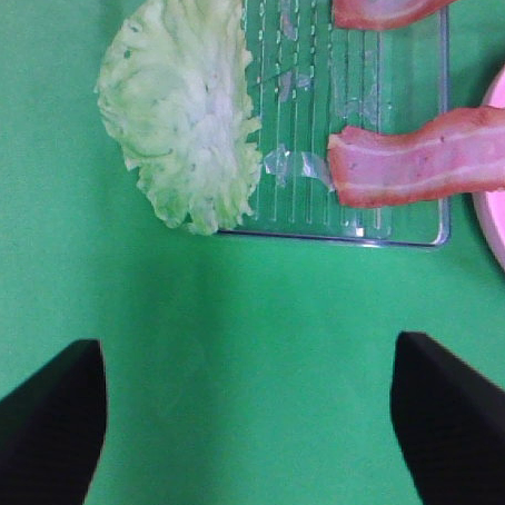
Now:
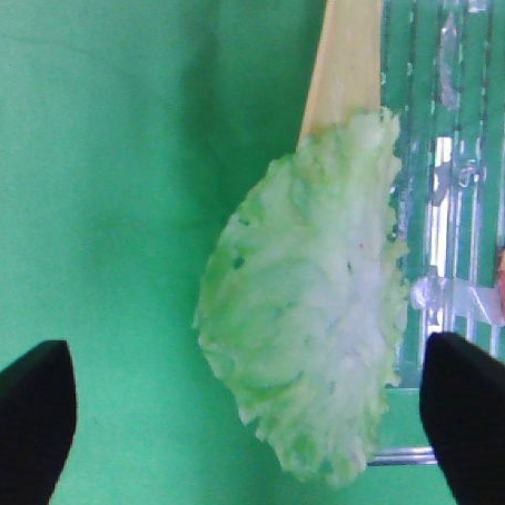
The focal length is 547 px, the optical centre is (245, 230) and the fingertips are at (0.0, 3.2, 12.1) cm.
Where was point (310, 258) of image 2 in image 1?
[177, 69]
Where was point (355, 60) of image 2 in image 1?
out of view
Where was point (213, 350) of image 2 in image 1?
[107, 114]
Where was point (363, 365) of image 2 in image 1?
[217, 162]
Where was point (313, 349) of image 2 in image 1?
[179, 135]
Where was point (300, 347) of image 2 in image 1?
[170, 131]
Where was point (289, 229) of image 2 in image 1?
[163, 42]
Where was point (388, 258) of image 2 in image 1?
[240, 109]
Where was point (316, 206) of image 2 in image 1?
[181, 32]
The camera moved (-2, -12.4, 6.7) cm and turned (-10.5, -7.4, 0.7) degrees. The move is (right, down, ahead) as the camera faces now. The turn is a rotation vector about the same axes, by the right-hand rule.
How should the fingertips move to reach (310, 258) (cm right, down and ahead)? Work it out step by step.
In image 1: (177, 69)
Lens distortion: small
Without the rotation = (177, 69) rotated by (10.5, 7.4, -0.7) degrees = (243, -45)
Shift in y = -45 - 258 = -303 px
Pixels from centre = -45 - 230 = -275 px
Depth = (focal length * move down - pixels from centre * move ahead) / shift = (547 * (-12.4) - (-275) * 6.7) / (-303) = (-6782.8 - (-1842.5)) / (-303) = -4940.3 / (-303) = 16.3 cm
Right of the camera = (x - centre x) * depth / focal length = (310 - 245) * 16.3 / 547 = 1.9 cm
Down from the camera = (y - centre y) * depth / focal length = (258 - 230) * 16.3 / 547 = 0.8 cm
Offset = (right, down, depth) - fingertips = (1.9, 0.8, 16.3) - (0.0, 3.2, 12.1) = (1.9, -2.4, 4.2) cm
Would the fingertips close on that exact spot? no
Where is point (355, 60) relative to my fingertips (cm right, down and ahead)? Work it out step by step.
In image 1: out of view, so can't triangulate
Estimated depth: about 16.0 cm
Right of the camera = (x - centre x) * depth / focal length = (355 - 245) * 16.0 / 547 = 3.2 cm
Down from the camera = (y - centre y) * depth / focal length = (60 - 230) * 16.0 / 547 = -5.0 cm
Offset = (right, down, depth) - fingertips = (3.2, -5.0, 16.0) - (0.0, 3.2, 12.1) = (3.2, -8.2, 3.9) cm
Would the fingertips close on that exact spot? no
